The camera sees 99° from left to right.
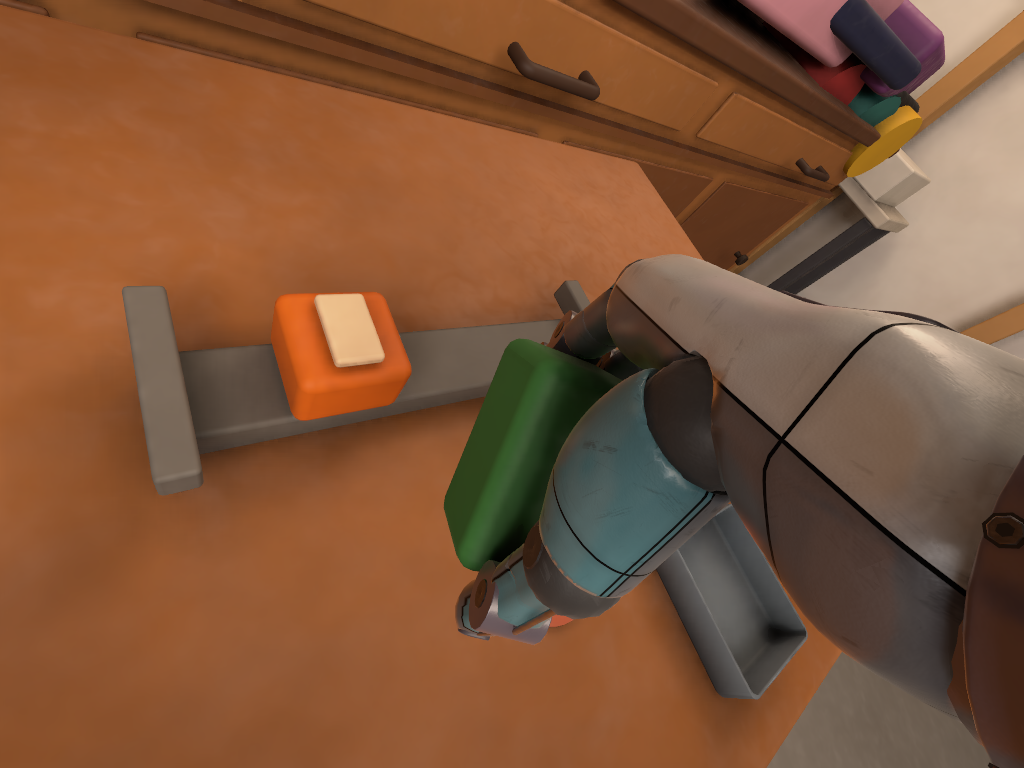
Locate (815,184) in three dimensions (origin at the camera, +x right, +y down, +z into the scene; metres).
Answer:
(1.260, -0.828, 1.833)

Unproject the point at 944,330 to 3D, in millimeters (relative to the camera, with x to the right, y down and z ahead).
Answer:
(67, -8, 68)

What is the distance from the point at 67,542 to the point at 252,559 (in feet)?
0.28

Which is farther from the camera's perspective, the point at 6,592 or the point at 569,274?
the point at 569,274

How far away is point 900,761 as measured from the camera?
149.9 centimetres

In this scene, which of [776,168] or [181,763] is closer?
[181,763]

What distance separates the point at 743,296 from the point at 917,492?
0.171 ft

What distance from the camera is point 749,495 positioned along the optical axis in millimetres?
77

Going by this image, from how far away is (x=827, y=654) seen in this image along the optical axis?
45.5 cm

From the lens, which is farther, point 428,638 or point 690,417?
point 428,638

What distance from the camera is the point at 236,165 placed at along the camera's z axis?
1.297 feet

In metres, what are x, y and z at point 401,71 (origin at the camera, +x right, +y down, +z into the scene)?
(-0.184, -0.519, 0.734)

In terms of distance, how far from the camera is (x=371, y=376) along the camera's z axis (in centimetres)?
26.9

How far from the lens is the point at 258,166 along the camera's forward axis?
0.41 meters

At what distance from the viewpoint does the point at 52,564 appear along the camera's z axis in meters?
0.22

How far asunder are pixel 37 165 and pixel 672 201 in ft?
4.98

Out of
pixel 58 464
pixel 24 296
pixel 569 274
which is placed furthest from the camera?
pixel 569 274

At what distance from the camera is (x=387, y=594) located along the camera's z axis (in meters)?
0.29

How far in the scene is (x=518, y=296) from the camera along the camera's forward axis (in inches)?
19.50

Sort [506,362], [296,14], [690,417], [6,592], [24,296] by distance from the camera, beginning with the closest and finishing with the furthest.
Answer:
[690,417] → [506,362] → [6,592] → [24,296] → [296,14]

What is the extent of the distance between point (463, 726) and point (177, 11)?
864 mm

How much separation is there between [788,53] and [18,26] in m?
1.81

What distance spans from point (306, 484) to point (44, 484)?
127 mm
